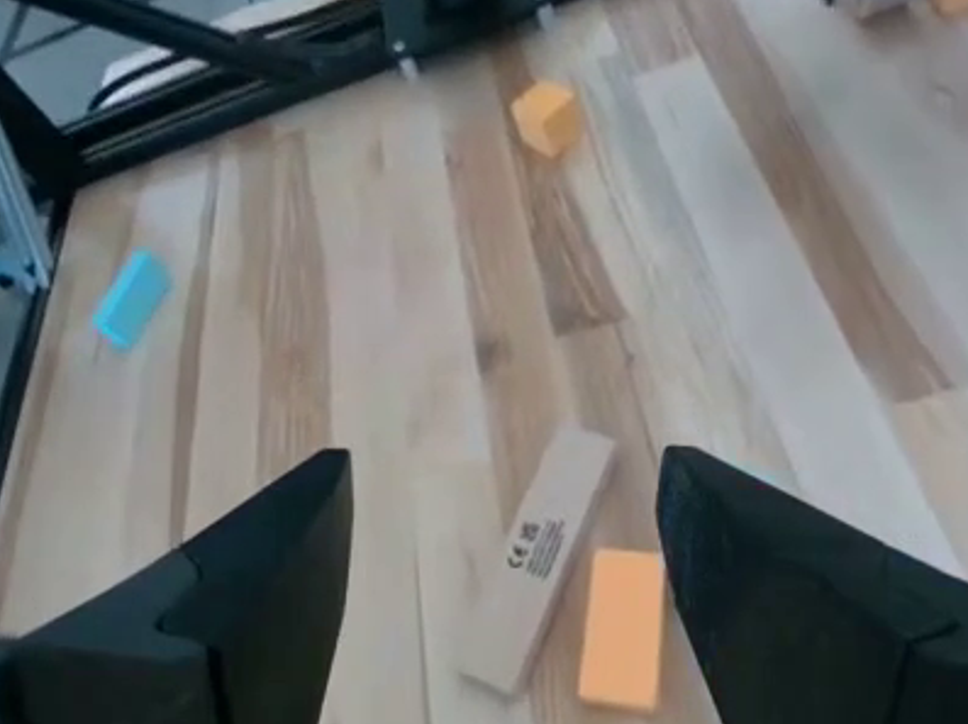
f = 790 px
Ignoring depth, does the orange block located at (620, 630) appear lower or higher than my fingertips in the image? lower
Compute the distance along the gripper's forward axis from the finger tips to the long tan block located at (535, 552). 20.0cm
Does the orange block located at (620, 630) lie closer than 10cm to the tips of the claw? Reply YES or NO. NO
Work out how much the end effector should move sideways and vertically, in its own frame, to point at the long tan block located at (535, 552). right by 3.4cm; down by 15.0cm
